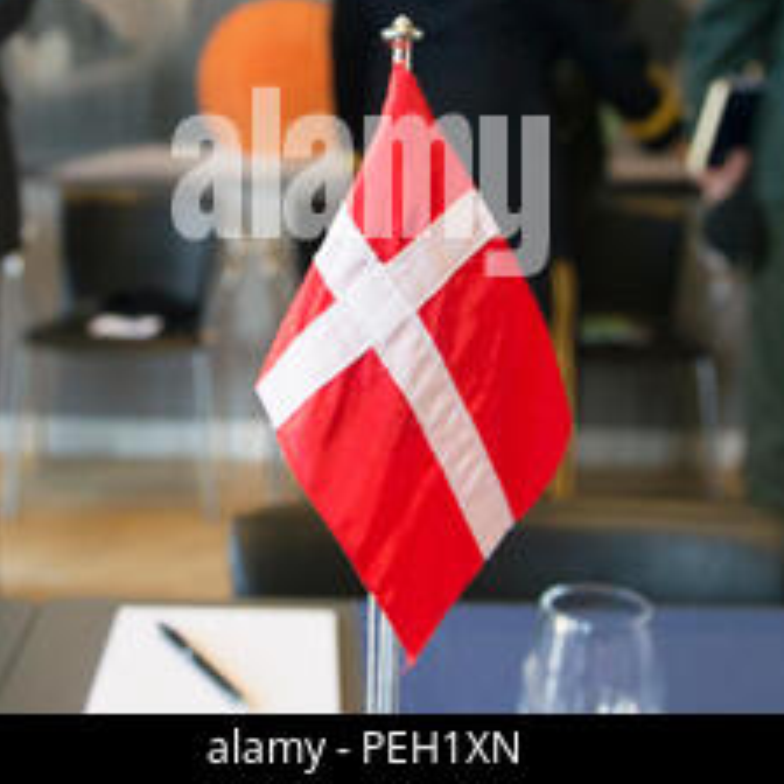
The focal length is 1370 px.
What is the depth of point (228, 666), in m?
0.915
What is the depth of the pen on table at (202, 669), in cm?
89.4
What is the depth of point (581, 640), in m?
0.794
